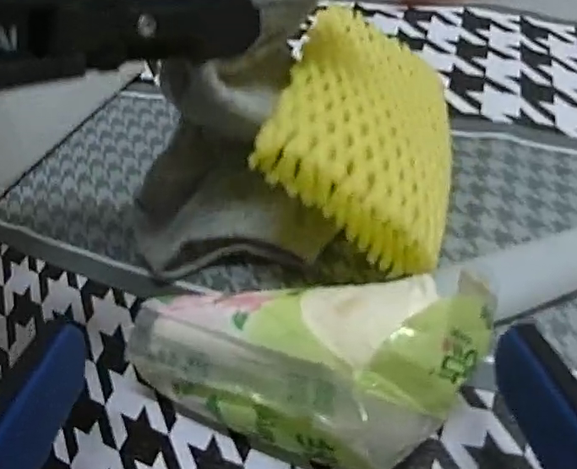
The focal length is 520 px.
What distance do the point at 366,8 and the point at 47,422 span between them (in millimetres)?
299

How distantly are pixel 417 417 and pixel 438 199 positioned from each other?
79mm

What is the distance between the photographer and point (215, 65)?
14.2 cm

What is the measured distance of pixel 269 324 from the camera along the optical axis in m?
0.12

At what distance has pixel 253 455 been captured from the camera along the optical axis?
0.14 m

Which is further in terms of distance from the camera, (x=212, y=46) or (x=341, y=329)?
(x=212, y=46)

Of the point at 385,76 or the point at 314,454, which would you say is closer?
the point at 314,454

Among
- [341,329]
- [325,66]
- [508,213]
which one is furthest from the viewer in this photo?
[508,213]

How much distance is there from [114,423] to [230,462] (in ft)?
0.13

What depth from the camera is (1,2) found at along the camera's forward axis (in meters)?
0.07

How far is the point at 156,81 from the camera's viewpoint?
0.28m

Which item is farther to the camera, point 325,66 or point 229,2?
point 325,66

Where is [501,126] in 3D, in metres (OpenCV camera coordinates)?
(0.094, -0.046, 0.211)

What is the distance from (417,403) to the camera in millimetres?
107

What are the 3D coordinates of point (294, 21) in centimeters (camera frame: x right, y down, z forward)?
(0.2, -6.5, 14.9)

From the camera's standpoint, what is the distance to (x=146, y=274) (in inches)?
7.31

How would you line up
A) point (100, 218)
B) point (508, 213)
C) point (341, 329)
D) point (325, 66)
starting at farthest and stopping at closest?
point (100, 218) → point (508, 213) → point (325, 66) → point (341, 329)

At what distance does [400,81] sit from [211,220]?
0.08 meters

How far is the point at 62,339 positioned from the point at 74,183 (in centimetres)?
14.3

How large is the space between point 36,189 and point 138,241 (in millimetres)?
84

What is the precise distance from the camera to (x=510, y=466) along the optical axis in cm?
12.1

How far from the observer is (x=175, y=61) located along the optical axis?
0.14 meters

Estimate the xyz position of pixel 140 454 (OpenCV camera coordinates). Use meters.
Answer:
(-0.043, 0.066, 0.139)
